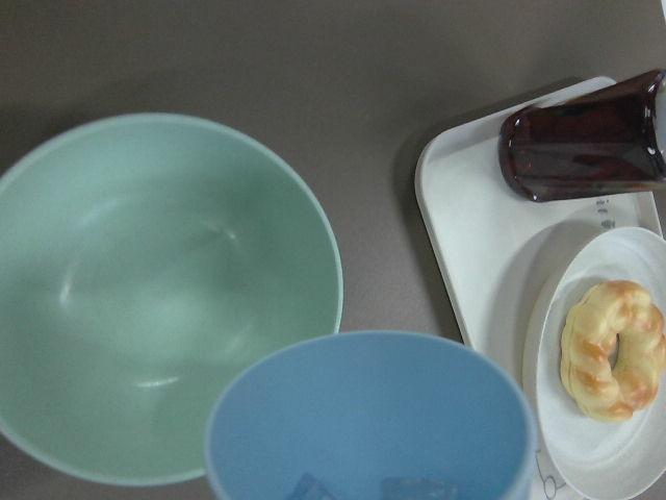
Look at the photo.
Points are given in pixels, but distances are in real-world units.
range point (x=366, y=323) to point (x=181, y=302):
10.4 cm
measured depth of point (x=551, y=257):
34.8 cm
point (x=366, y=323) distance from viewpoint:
27.5 cm
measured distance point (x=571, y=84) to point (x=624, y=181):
14.6 cm
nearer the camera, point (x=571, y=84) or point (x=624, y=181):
Point (x=624, y=181)
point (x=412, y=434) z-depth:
16.0 cm
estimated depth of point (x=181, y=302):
22.3 cm
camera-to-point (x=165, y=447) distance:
20.1 cm
